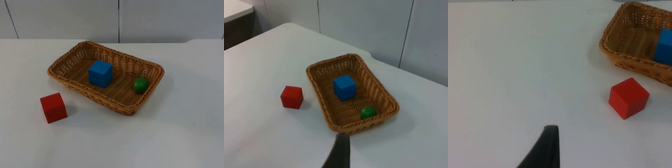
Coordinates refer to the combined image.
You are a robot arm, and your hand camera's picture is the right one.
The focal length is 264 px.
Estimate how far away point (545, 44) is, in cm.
63.8
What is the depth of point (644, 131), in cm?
47.1
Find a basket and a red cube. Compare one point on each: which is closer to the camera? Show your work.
Basket: pixel (616, 55), depth ≈ 52.6 cm
Red cube: pixel (628, 98), depth ≈ 46.4 cm
Depths: 46.4 < 52.6
Closer to the camera: red cube
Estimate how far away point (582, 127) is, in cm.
47.6
